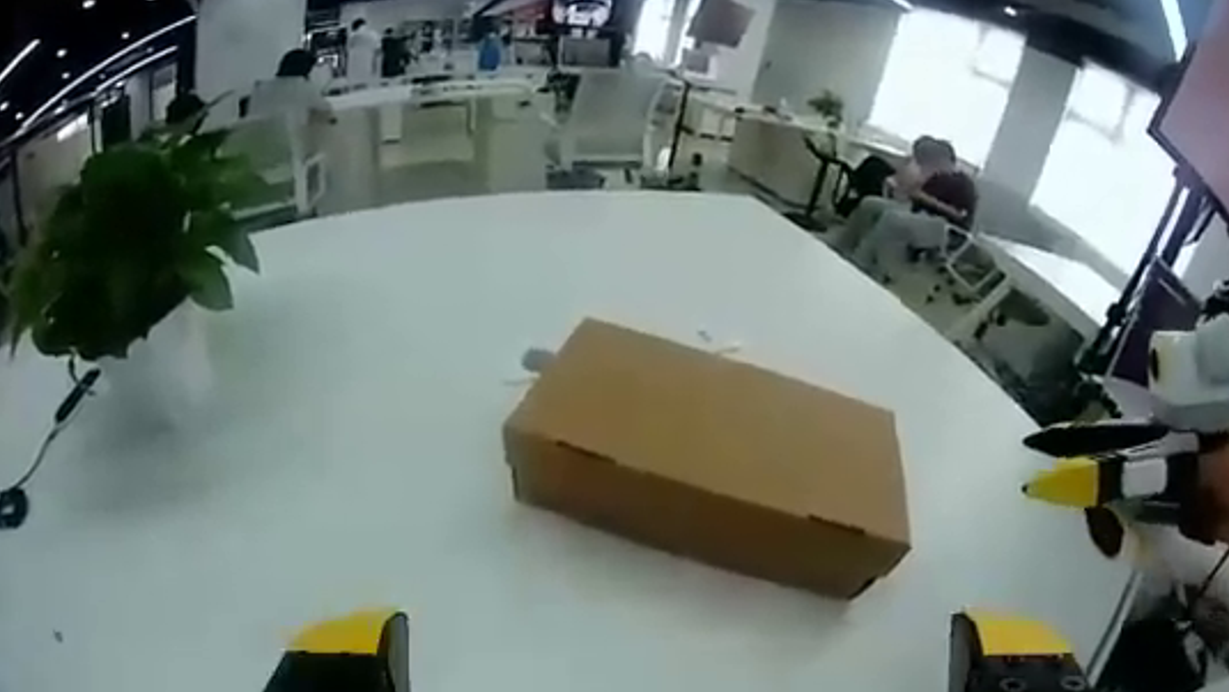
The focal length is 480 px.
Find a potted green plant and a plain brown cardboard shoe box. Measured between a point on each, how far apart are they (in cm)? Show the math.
Potted green plant: at (830, 106), depth ≈ 402.9 cm
Plain brown cardboard shoe box: at (713, 458), depth ≈ 33.1 cm
Difference across the image ≈ 344.1 cm
Depth difference = 402.9 − 33.1 = 369.8 cm
Distance = √(difference across the image² + depth difference²) = √(344.1² + 369.8²) = 505.1 cm
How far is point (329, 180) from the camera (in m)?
2.11
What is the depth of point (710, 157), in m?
4.53
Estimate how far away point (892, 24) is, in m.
4.04
